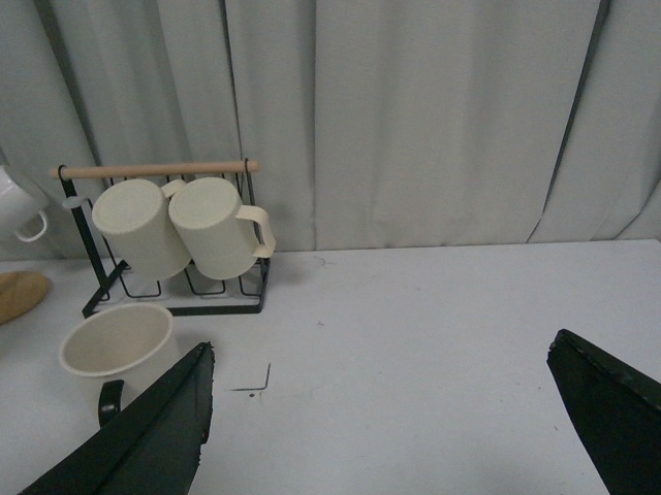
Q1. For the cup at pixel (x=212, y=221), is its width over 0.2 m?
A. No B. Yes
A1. A.

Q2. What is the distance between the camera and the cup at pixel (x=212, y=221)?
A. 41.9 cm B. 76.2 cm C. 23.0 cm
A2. A.

